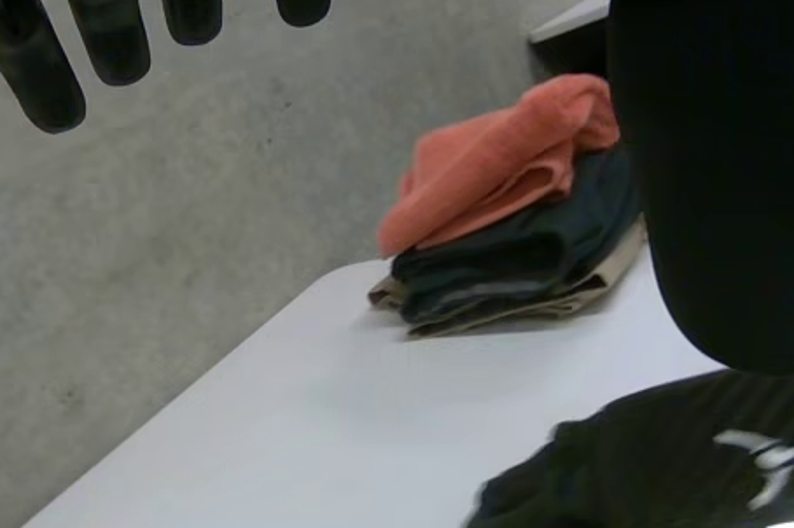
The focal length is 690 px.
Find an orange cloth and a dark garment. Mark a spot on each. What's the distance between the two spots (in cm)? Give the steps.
Orange cloth: pixel (481, 170), depth ≈ 56.6 cm
Dark garment: pixel (532, 254), depth ≈ 54.8 cm
Gap across the image ≈ 7.9 cm
Depth gap = 56.6 - 54.8 = 1.8 cm
Distance = √(gap across the image² + depth gap²) = √(7.9² + 1.8²) = 8.1 cm
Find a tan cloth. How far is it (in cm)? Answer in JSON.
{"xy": [578, 294], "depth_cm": 55.5}
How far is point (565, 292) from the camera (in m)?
0.563
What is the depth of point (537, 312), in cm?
59.1
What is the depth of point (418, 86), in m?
1.273
